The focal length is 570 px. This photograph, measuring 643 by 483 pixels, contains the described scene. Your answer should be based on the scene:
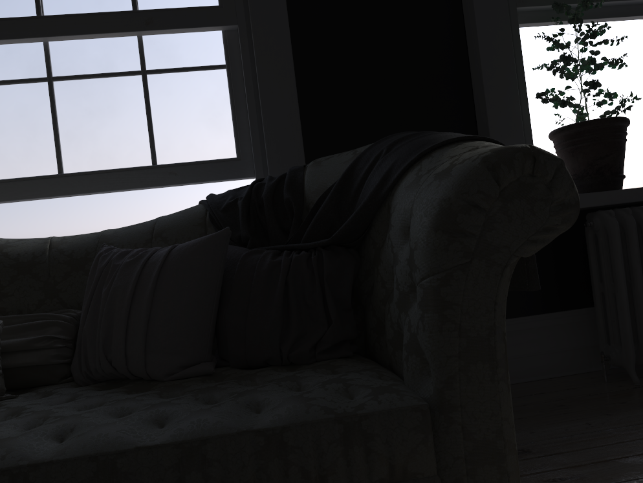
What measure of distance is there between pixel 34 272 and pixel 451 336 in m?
1.54

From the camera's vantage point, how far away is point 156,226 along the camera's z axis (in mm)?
2173

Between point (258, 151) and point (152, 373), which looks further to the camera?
point (258, 151)

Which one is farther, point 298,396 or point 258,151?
point 258,151

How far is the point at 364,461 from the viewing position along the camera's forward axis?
117cm

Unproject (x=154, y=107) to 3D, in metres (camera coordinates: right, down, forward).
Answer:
(-0.80, -0.64, 2.76)

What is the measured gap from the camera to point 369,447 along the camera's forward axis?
46.0 inches

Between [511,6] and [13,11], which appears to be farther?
[511,6]

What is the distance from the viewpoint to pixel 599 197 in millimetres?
2749

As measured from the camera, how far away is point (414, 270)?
4.35 ft

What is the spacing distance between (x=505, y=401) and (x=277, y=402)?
0.49m

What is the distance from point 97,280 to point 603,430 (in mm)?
1866

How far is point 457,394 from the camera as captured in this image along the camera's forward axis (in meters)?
1.20

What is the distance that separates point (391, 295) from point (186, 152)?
1.56 metres

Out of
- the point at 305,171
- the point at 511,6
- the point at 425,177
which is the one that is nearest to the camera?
the point at 425,177

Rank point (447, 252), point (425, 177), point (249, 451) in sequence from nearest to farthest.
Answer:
point (249, 451) → point (447, 252) → point (425, 177)

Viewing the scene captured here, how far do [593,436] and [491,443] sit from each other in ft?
3.59

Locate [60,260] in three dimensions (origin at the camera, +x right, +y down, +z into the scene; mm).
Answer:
(-946, 69, 2079)

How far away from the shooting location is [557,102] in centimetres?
283

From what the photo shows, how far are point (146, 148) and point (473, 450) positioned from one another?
212 cm

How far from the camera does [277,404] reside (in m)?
1.26

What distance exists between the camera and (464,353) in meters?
1.20

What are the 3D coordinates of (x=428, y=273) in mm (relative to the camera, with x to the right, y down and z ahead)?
(234, 70, 1250)
